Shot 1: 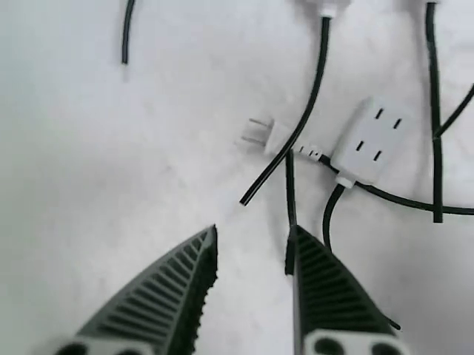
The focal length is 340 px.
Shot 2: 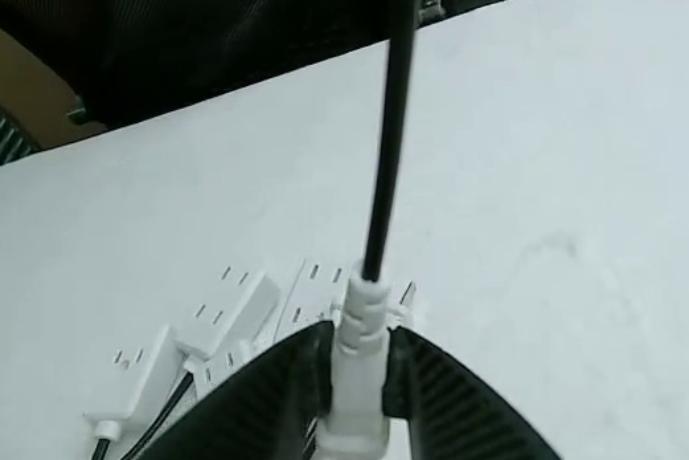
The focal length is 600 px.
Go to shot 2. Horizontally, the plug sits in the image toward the left.
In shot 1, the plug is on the right.
